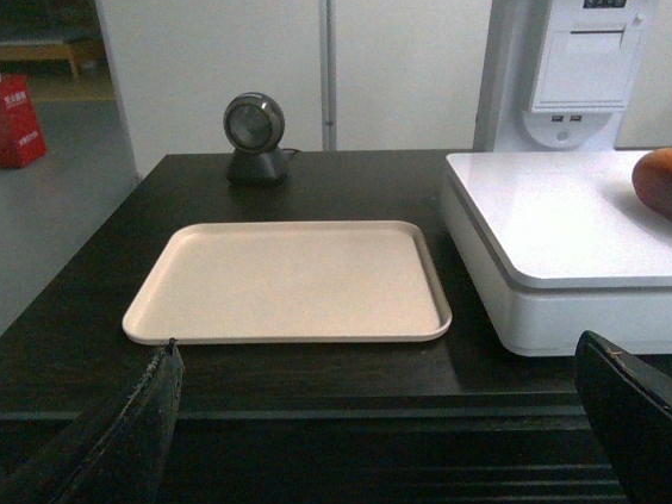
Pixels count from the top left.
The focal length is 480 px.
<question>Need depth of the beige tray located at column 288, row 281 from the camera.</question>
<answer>About 50.2 centimeters from the camera.</answer>
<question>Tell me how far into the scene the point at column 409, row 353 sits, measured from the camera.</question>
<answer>Looks like 40.7 centimeters.</answer>
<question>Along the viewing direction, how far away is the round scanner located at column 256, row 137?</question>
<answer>Roughly 72.3 centimeters from the viewpoint.</answer>
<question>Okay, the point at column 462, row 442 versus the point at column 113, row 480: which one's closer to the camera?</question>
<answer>The point at column 113, row 480, I think.</answer>
